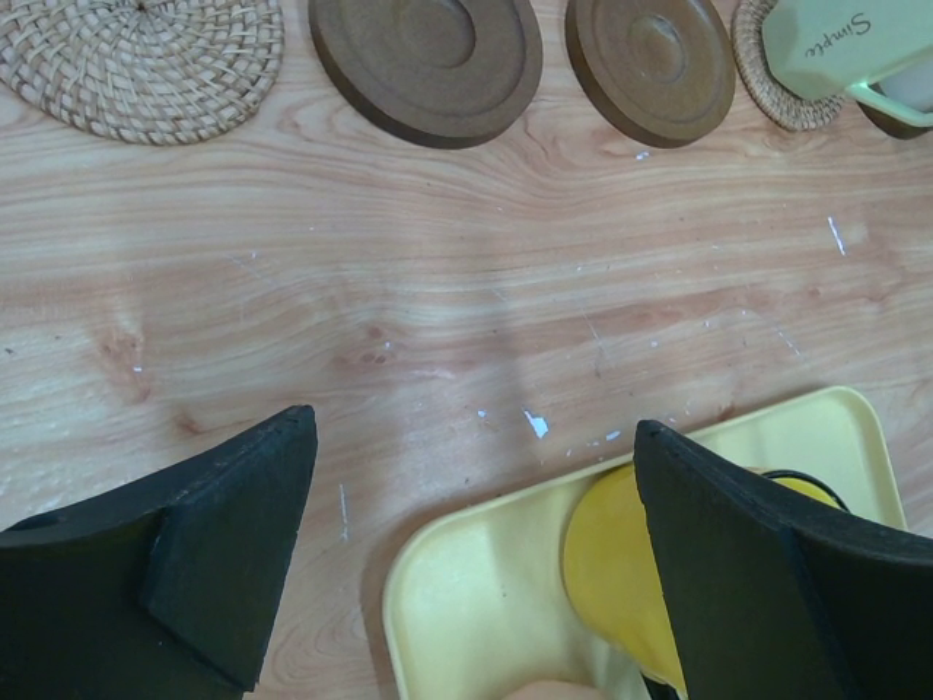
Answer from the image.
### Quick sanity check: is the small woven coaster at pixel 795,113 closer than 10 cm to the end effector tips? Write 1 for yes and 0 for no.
0

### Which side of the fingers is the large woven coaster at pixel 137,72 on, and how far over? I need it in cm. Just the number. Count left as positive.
12.8

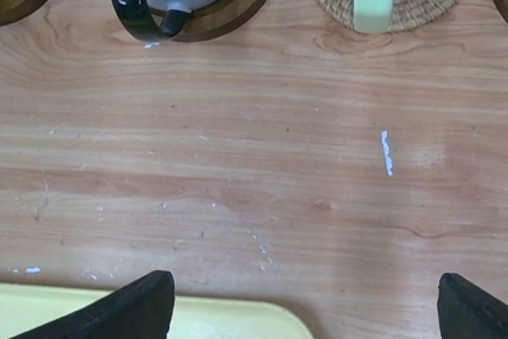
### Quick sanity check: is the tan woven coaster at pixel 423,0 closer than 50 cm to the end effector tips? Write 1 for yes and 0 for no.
1

